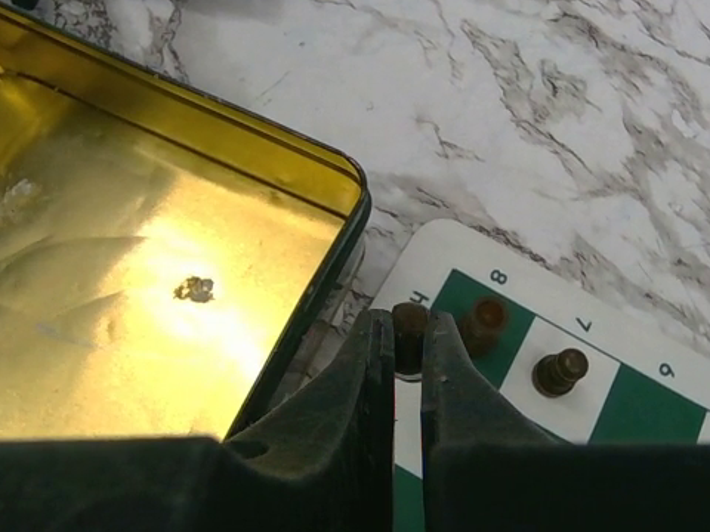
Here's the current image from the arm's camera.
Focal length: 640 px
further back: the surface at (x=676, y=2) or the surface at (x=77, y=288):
surface at (x=676, y=2)
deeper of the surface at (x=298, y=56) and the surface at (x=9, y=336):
surface at (x=298, y=56)
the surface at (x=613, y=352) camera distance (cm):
24
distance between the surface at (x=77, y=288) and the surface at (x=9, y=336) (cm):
3
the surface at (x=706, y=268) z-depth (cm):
25
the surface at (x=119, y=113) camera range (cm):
26
